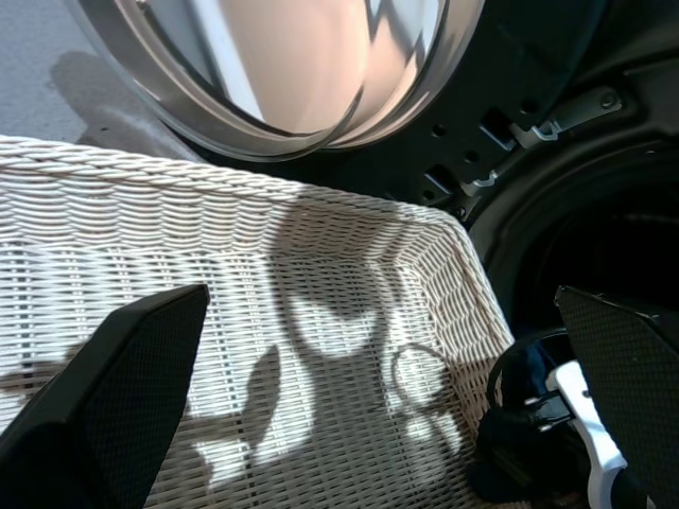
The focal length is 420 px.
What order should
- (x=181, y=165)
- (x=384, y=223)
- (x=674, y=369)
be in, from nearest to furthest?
(x=674, y=369)
(x=181, y=165)
(x=384, y=223)

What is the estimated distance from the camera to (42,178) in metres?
0.203

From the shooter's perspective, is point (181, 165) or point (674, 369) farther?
point (181, 165)

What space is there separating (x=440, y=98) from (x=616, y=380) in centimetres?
23.9

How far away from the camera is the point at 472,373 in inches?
14.43

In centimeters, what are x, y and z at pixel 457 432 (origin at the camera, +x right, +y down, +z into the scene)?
(10.5, 15.0, 35.7)

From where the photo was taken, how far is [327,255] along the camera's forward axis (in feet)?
1.124

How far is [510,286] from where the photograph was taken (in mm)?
374

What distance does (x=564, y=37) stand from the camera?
22.7cm

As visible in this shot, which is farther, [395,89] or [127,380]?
[395,89]

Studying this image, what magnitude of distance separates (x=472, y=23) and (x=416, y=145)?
0.312 ft

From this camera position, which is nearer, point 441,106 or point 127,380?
point 127,380

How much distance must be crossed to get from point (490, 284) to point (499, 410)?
110 millimetres

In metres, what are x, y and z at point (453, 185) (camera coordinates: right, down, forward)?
(0.097, -0.061, 0.342)

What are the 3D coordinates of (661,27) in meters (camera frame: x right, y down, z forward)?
(0.183, -0.130, 0.231)

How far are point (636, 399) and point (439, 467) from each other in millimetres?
288

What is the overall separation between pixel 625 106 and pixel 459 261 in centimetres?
16.8

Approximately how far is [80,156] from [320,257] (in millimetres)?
184

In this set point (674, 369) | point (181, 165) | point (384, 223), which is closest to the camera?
point (674, 369)

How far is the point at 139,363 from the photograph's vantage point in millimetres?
76

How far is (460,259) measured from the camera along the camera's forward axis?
375 mm

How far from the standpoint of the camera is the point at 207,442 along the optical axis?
0.796 feet

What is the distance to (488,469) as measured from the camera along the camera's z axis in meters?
0.335
